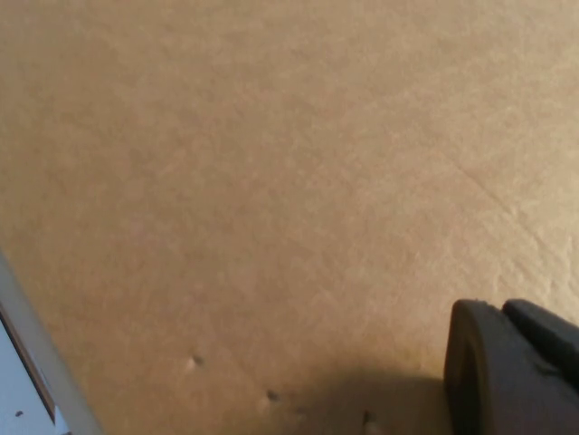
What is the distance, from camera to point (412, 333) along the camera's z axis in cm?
12.9

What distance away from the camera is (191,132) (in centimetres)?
15.2

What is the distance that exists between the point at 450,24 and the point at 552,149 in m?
0.062

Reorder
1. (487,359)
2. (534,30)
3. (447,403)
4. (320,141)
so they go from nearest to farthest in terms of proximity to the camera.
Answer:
(487,359)
(447,403)
(320,141)
(534,30)

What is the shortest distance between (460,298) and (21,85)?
0.129 meters

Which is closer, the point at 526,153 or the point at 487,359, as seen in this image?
the point at 487,359

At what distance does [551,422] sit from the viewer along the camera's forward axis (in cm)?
7.2

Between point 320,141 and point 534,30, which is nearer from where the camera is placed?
point 320,141

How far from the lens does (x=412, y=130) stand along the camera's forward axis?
6.62 inches

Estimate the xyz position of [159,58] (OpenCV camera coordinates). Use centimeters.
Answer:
(-3.8, -5.0, 16.6)

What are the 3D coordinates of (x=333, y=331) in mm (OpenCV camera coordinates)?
(11, 24, 126)

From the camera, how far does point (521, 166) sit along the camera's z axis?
16.8cm

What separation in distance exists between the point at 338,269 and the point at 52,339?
0.066m

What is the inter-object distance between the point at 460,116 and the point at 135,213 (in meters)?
0.106

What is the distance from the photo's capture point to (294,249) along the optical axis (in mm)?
136

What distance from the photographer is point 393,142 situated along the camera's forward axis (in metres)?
0.164

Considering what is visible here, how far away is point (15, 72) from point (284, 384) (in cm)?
11.3

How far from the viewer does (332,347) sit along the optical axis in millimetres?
123

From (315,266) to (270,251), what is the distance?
1.2 cm

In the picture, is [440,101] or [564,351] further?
[440,101]

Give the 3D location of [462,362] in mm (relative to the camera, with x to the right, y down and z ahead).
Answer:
(34, 27, 106)

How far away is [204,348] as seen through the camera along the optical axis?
0.387 feet

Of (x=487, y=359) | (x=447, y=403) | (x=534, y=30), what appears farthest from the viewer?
(x=534, y=30)
